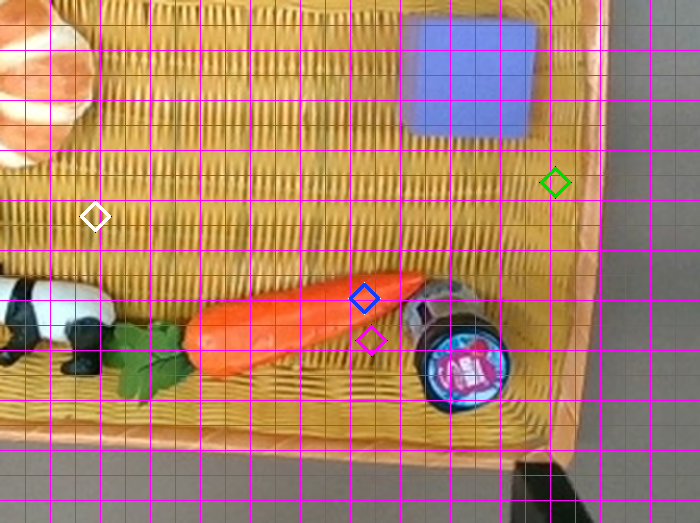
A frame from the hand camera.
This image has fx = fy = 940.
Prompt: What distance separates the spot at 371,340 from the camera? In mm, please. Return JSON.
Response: {"estimate_mm": 580}

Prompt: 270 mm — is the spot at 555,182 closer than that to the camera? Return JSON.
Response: {"estimate": false}

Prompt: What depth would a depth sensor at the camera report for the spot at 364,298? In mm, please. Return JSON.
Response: {"estimate_mm": 552}

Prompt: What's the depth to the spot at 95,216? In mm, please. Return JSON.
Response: {"estimate_mm": 552}

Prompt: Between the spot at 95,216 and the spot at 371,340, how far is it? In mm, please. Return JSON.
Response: {"estimate_mm": 182}

